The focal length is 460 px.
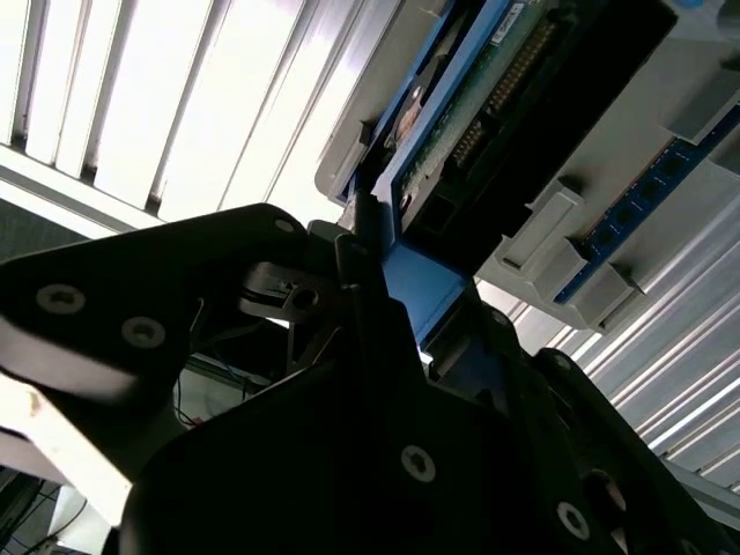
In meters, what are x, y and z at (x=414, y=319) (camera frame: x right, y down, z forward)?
(0.013, 0.013, 0.129)

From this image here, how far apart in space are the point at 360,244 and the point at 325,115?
15.1 cm

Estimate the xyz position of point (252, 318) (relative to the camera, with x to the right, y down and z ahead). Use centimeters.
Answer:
(-2.7, 1.0, 10.5)

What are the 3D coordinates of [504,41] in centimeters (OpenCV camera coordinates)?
(3.3, -5.7, 11.1)

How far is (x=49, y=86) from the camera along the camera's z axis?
24.0 centimetres

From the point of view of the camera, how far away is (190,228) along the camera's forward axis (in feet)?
0.309

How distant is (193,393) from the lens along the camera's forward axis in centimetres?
129.4

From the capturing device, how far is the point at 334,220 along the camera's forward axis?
277mm

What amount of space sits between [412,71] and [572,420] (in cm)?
17.6

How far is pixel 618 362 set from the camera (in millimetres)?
327

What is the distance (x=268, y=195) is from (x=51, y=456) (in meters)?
0.216

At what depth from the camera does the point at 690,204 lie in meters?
0.254

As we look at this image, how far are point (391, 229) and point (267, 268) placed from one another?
0.127 ft

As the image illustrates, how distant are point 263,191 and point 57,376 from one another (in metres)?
0.215

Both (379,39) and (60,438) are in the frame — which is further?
(379,39)

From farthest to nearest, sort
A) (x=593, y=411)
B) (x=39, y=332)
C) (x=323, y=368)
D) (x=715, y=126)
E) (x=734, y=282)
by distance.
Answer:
(x=734, y=282) > (x=715, y=126) > (x=593, y=411) > (x=323, y=368) > (x=39, y=332)

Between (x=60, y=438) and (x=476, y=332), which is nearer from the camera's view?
(x=60, y=438)

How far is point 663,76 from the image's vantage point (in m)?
0.218

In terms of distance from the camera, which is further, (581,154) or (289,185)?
(289,185)

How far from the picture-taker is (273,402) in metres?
0.071

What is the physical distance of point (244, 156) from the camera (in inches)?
10.15

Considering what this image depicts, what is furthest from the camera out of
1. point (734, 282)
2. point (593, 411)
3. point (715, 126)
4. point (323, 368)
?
point (734, 282)

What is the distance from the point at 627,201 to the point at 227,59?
225 millimetres
